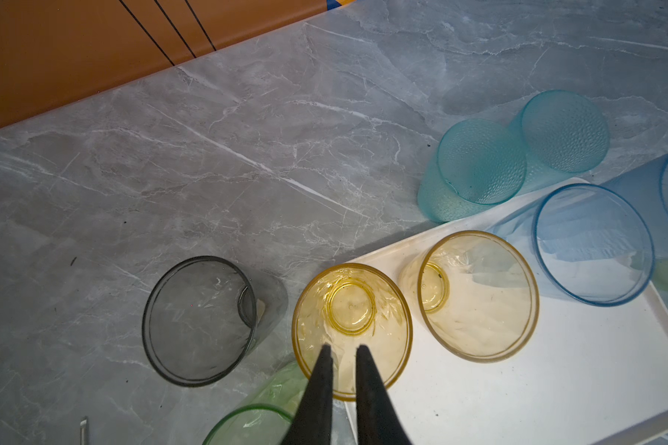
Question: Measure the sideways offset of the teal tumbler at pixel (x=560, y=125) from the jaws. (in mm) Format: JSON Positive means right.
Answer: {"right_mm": 204}

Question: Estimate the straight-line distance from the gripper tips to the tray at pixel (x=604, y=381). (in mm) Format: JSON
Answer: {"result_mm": 371}

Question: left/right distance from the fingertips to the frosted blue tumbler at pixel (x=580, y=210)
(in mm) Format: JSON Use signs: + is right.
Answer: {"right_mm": 196}

